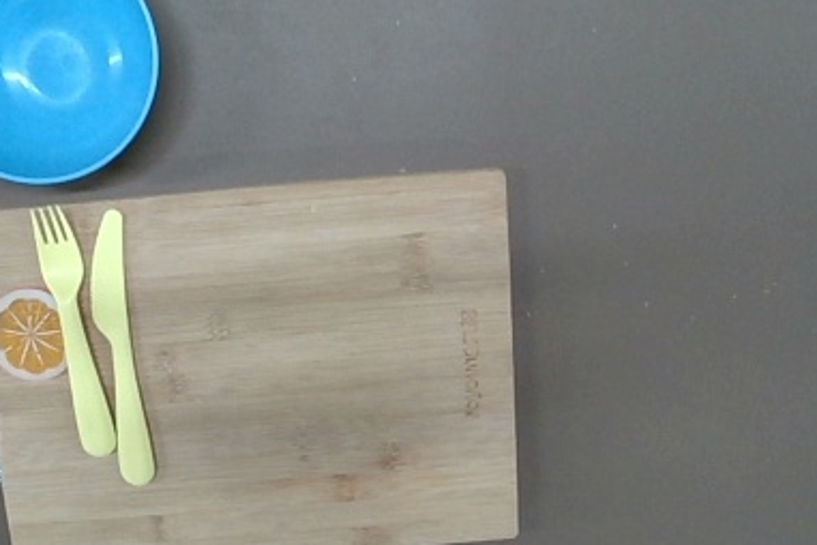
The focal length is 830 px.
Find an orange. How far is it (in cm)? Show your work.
Position in the image: (26, 331)
Edges: (15, 290), (30, 378)
Size in the image = √((30 - 15)² + (378 - 290)²) = 89 px
Physical size ≈ 5.6 cm
Depth = focal length × physical size / size in the image = 830 × 5.6 / 89 = 52.2 cm
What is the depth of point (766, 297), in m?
0.518
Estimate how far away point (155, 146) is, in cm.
50.3
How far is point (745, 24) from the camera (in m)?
0.488
